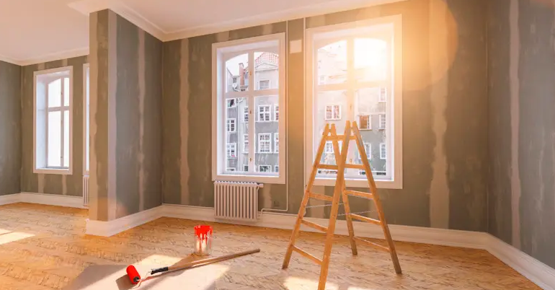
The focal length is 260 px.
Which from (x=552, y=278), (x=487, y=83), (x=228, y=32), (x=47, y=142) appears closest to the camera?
(x=552, y=278)

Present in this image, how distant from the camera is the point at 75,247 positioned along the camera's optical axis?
2930 mm

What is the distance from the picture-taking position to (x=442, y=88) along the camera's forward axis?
10.2 ft

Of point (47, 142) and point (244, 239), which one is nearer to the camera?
point (244, 239)

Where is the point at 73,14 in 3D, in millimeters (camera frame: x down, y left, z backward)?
(-1837, 2887, -3692)

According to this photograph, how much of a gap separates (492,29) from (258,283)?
3464 mm

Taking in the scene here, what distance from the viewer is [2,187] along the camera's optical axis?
5267 millimetres

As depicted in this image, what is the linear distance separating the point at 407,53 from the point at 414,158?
129 cm

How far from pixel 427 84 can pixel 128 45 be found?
13.0 ft

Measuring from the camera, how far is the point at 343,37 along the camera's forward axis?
3.68m

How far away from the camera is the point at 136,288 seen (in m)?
1.82

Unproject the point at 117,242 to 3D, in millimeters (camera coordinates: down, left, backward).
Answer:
(1146, 1876, -3083)

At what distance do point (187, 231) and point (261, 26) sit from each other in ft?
10.1

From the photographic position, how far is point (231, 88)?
14.0 ft

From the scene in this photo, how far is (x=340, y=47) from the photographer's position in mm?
3839

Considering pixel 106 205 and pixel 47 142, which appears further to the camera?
pixel 47 142

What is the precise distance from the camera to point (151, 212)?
407cm

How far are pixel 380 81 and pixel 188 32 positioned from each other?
3020 millimetres

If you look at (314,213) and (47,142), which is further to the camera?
(47,142)

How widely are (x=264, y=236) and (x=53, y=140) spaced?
529cm

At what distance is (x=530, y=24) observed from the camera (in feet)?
7.49

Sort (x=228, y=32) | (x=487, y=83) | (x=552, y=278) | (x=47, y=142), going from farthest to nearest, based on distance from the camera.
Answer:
1. (x=47, y=142)
2. (x=228, y=32)
3. (x=487, y=83)
4. (x=552, y=278)

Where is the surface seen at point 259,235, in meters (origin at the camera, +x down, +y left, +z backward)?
(1.16, 0.23, -3.38)
